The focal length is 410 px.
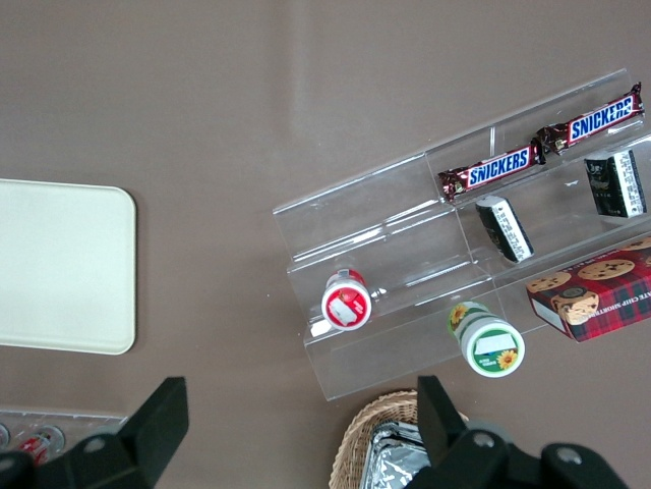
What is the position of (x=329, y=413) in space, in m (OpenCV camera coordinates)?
(-0.004, 0.263, 0.620)

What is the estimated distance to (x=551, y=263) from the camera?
0.526 meters

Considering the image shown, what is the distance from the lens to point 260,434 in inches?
24.84

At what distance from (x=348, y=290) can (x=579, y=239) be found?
0.357 meters

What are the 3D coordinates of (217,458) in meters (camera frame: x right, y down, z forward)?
(-0.181, 0.344, 0.643)

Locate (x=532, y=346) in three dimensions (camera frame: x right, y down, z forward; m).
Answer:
(0.290, 0.152, 0.587)

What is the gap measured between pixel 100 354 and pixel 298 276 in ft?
1.106

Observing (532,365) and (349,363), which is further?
(532,365)

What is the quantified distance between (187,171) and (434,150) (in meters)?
0.350

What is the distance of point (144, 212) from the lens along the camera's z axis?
59.3cm

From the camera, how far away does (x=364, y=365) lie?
0.520m

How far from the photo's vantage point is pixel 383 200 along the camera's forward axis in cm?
56.9

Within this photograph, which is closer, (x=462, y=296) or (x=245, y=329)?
(x=462, y=296)

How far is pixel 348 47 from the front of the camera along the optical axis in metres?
0.545

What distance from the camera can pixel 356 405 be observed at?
0.618 meters

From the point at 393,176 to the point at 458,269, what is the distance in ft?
0.529

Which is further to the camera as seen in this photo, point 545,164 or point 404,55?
point 404,55

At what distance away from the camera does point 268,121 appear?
22.21 inches

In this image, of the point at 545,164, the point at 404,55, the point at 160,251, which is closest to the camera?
the point at 545,164

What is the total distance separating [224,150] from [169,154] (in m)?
0.080

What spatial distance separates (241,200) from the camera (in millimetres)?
581

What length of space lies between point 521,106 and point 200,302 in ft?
1.742

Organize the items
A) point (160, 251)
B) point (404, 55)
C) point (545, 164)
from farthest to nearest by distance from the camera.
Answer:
point (160, 251) > point (404, 55) > point (545, 164)
